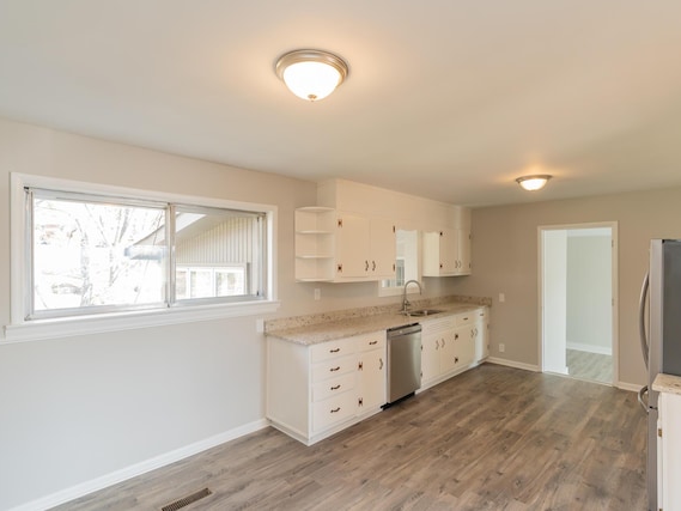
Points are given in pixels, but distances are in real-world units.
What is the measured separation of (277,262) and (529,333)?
3.88 m

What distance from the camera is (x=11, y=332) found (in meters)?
2.30

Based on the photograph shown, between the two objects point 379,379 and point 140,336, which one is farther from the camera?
point 379,379

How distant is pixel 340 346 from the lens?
3.37 metres

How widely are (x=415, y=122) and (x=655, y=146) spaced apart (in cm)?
194

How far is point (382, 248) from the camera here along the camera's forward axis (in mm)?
4254

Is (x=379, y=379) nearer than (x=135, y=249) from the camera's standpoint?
No

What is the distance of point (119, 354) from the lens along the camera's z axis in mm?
2697

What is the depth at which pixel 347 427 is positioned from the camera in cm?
345

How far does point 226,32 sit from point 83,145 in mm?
1777

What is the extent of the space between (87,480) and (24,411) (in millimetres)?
655

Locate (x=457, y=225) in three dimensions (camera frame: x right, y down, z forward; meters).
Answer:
(1.85, -0.47, 5.60)

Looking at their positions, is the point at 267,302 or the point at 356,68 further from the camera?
the point at 267,302

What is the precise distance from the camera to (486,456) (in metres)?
2.91

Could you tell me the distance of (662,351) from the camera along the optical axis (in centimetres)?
191

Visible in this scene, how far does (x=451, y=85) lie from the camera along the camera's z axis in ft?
5.84

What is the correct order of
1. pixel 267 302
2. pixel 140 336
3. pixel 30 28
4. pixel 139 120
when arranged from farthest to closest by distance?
1. pixel 267 302
2. pixel 140 336
3. pixel 139 120
4. pixel 30 28

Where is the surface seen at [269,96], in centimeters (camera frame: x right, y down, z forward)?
(-37, -85, 194)

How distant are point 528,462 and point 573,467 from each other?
1.07ft

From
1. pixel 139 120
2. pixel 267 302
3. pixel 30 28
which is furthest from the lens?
pixel 267 302

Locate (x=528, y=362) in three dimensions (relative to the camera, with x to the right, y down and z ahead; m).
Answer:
(2.76, 1.56, 5.19)

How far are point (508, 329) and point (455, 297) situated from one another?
0.95 metres

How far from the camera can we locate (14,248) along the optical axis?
2327 mm
